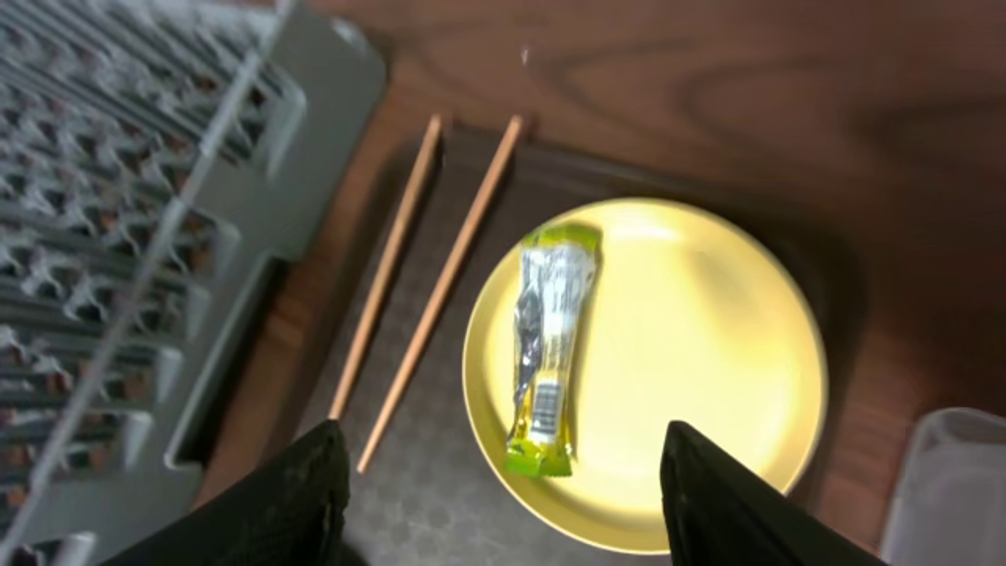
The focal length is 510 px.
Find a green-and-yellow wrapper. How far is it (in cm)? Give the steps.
Position in the image: (560, 246)
Edges: (531, 476), (563, 224)
Size in the image = sqrt((563 - 531)^2 + (476 - 224)^2) = 254 px
Actual size: about 13.9 cm
Depth = focal length * actual size / size in the image = 510 * 13.9 / 254 = 27.9 cm
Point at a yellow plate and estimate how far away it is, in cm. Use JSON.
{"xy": [700, 354], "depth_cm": 27.9}
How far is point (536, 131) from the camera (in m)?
0.345
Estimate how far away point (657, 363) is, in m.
0.284
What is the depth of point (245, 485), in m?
0.069
